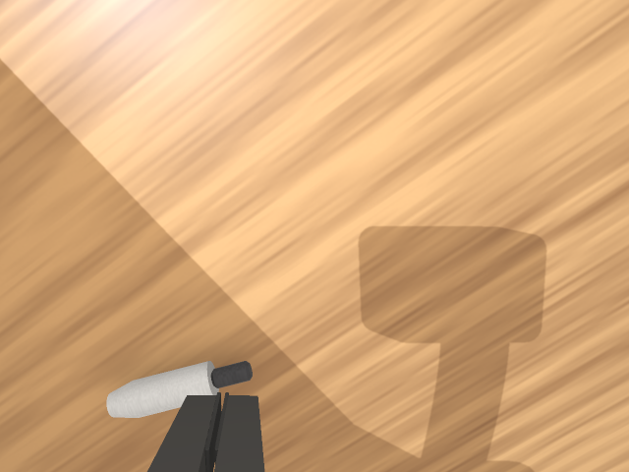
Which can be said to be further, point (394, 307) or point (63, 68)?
point (394, 307)

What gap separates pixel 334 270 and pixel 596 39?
86 millimetres

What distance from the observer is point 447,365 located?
0.434 ft

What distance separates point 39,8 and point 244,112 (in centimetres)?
5.2

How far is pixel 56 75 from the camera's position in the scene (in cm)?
9.9

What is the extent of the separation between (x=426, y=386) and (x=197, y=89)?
0.351 ft

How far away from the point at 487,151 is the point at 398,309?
4.9 centimetres

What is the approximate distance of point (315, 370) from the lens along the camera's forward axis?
0.421 ft

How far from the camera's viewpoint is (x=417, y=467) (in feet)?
0.466

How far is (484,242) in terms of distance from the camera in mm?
122

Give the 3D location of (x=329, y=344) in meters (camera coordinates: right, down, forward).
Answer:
(0.004, 0.032, 0.126)

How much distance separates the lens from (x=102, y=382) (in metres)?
0.122

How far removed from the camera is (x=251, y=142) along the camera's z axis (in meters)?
0.108

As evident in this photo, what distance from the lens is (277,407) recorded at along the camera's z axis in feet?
0.428

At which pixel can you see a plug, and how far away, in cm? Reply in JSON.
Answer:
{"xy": [173, 388], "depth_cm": 11.4}

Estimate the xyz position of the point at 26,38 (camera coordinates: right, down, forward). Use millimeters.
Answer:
(-67, -46, 96)
